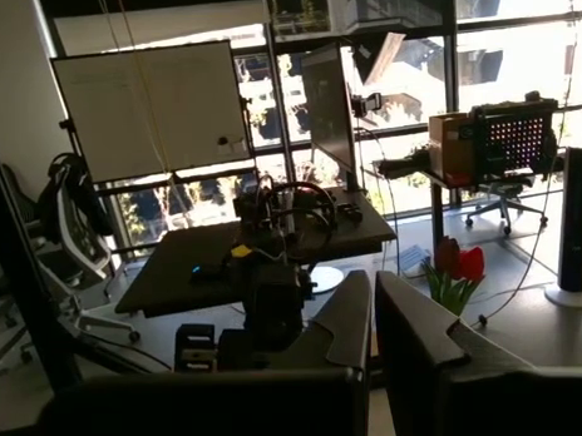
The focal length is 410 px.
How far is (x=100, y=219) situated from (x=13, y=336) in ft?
3.756

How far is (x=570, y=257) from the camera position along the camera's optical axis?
7.370ft

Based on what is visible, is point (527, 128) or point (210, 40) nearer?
point (527, 128)

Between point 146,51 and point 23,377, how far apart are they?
7.531 feet

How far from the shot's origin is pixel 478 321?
7.441ft

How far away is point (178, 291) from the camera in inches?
46.30

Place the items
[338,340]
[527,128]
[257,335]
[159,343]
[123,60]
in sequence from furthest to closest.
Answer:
[123,60], [159,343], [527,128], [257,335], [338,340]

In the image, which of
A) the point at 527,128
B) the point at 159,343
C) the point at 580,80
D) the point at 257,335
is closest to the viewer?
the point at 257,335

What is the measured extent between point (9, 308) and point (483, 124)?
12.206 feet

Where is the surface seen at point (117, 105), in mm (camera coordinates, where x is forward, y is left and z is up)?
(3167, 1273, 831)

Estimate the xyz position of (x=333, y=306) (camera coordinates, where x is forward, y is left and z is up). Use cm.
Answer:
(8.0, -0.8, -1.8)

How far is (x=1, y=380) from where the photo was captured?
260.9 cm

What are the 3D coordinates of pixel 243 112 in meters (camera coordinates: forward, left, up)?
(3.272, 0.361, 0.836)

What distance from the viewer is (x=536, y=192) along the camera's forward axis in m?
3.342

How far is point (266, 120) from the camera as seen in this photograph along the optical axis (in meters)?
3.544

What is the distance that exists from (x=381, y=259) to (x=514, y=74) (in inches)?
85.83

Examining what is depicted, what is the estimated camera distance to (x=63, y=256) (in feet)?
8.493

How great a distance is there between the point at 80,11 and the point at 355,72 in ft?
7.170

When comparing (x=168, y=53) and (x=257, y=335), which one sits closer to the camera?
(x=257, y=335)

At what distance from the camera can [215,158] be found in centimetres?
333.8

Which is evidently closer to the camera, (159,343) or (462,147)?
(462,147)

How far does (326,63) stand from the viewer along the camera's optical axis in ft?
3.700

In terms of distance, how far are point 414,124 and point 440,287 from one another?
10.636 feet
